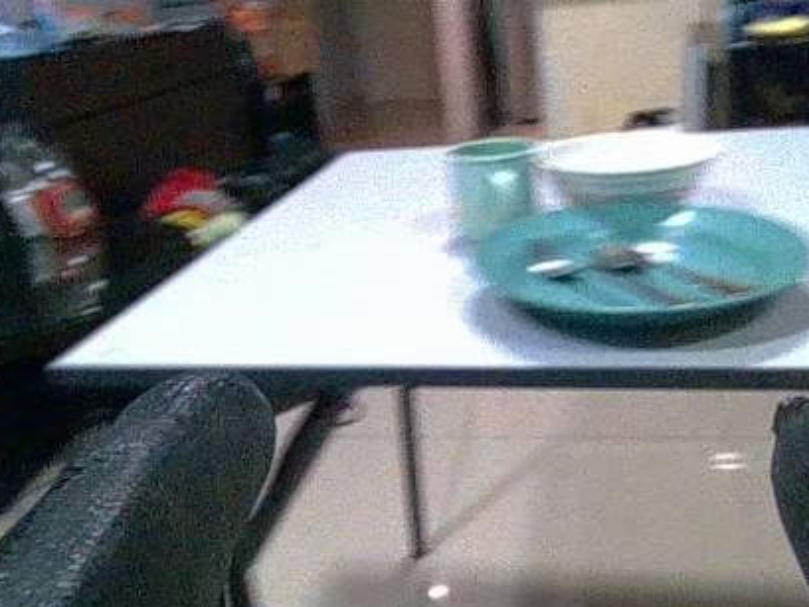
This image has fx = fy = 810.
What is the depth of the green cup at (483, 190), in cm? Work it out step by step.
Real size ≈ 6.9 cm
Edge pixels: (451, 190), (531, 190)
Size in pixels = 531 − 451 = 80 px
Depth = focal length × real size ÷ size in pixels = 810 × 6.9 ÷ 80 = 69.9 cm
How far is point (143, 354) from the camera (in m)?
0.59
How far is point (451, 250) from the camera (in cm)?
72.2
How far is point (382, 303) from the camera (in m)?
0.63
